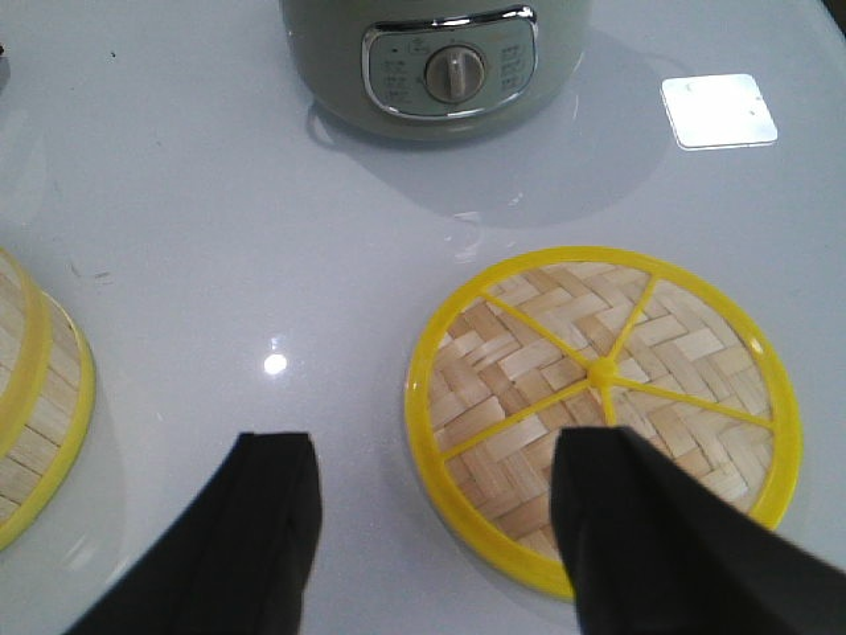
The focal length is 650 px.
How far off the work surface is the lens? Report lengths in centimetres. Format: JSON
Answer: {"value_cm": 37.2}
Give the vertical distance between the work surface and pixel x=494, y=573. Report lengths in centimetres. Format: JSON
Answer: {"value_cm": 0.0}
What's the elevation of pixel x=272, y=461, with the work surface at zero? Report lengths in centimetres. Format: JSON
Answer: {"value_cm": 28.1}
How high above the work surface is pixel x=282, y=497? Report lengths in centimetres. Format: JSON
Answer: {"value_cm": 28.7}
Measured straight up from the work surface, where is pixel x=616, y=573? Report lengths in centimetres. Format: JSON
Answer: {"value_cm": 28.8}
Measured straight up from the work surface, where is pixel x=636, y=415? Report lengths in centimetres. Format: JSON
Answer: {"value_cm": 3.7}
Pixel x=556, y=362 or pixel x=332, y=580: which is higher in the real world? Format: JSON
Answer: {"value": "pixel x=556, y=362"}
